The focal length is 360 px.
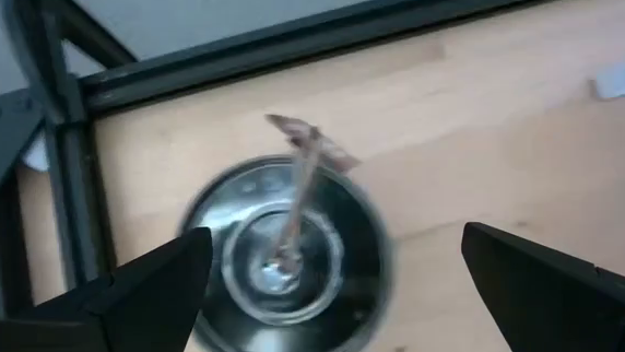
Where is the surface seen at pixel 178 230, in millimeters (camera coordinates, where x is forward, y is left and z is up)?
(198, 76, -31)

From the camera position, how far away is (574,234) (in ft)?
0.62

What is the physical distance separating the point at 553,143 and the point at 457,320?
11.0 centimetres

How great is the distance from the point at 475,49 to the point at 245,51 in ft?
0.43

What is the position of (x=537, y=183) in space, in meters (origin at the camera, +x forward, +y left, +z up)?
(0.194, -0.122, -0.004)

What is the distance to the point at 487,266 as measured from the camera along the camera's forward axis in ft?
0.31

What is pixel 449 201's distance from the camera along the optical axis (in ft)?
0.64

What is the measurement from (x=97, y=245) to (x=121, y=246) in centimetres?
2.1

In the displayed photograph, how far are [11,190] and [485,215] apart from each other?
26.1cm

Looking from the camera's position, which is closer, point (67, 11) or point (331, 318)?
point (331, 318)

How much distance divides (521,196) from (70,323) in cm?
20.7

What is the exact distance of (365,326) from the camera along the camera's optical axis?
157mm

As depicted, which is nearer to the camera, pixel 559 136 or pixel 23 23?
pixel 23 23

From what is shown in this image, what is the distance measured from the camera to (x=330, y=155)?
0.656 feet

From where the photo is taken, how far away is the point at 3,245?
18.0 centimetres

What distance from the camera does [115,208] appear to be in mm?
203

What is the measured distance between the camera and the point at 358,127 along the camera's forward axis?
202 mm

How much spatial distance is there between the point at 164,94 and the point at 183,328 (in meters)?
0.15

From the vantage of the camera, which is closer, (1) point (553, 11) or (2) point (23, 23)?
(2) point (23, 23)

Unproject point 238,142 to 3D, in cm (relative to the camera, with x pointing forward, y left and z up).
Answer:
(20.4, 4.3, 1.9)

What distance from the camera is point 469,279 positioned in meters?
0.19
